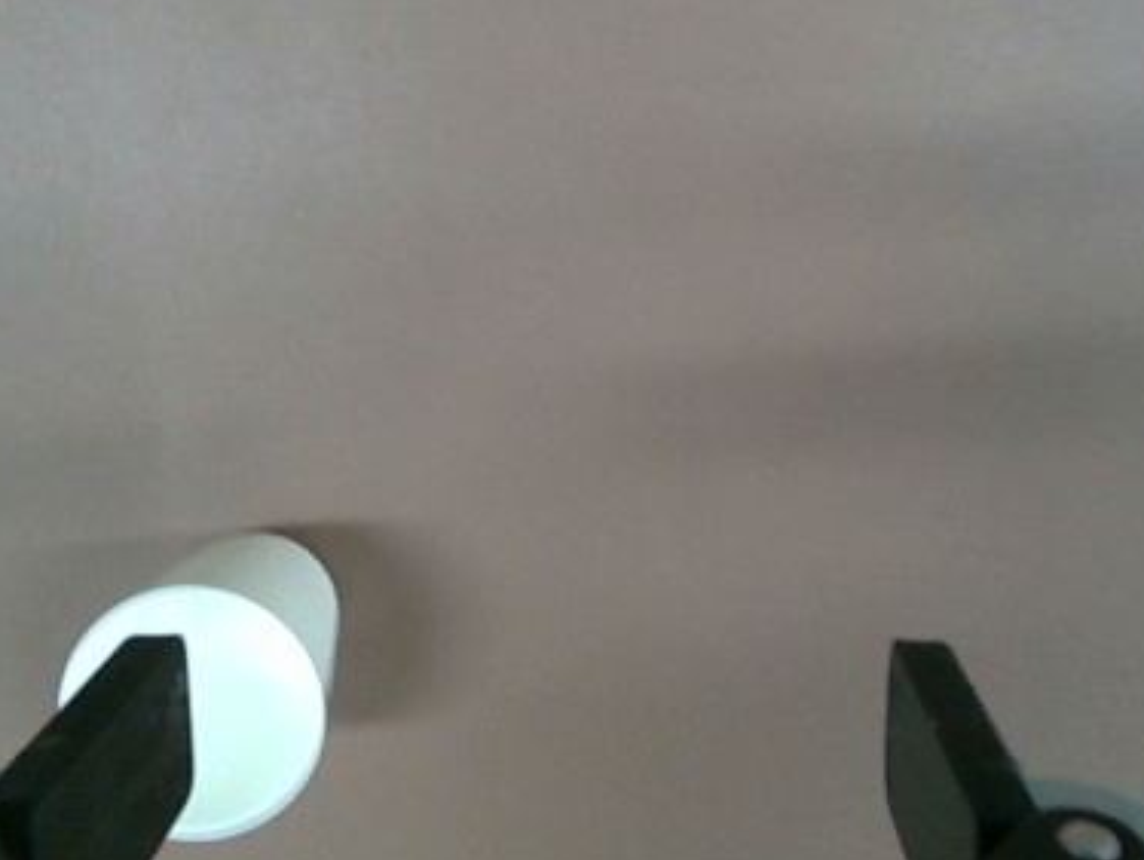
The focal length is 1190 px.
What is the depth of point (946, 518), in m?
0.439
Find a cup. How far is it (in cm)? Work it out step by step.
Location: (252, 607)
Edges: (154, 589), (307, 776)
Span in the image = √((307 − 154)² + (776 − 589)²) = 242 px
True span ≈ 7.0 cm
Distance = focal length × true span ÷ span in the image = 1190 × 7.0 ÷ 242 = 34.4 cm
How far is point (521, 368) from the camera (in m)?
0.424
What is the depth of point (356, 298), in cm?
41.9
